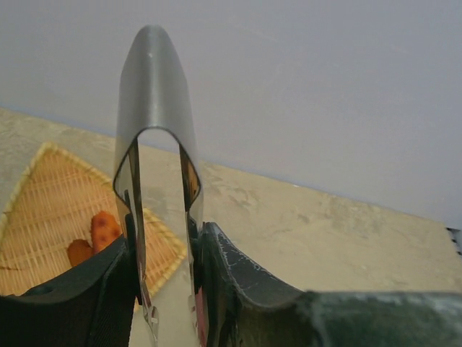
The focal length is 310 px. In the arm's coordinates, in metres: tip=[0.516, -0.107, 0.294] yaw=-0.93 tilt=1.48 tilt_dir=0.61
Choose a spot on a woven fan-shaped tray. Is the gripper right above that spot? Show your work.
Woven fan-shaped tray: pixel (62, 193)
Spot straight below the gripper: (103, 330)
Error right in the picture ≈ -0.081 m
Error up in the picture ≈ 0.148 m
Picture right, in the arm's axes = (cos(yaw), sin(yaw)) = (cos(-0.93), sin(-0.93)) = (0.598, -0.802)
Picture up, in the arm's axes = (-sin(yaw), cos(yaw)) = (0.802, 0.598)
Move = error right × picture right + error up × picture up = -0.081 × (0.598, -0.802) + 0.148 × (0.802, 0.598) = (0.070, 0.153) m
Target = tip + move = (0.516, -0.107) + (0.070, 0.153) = (0.586, 0.046) m
Length of the move = √(0.070² + 0.153²) = 0.168 m
Lined up (within 0.02 m)? 0.168 ≥ 0.02, so no
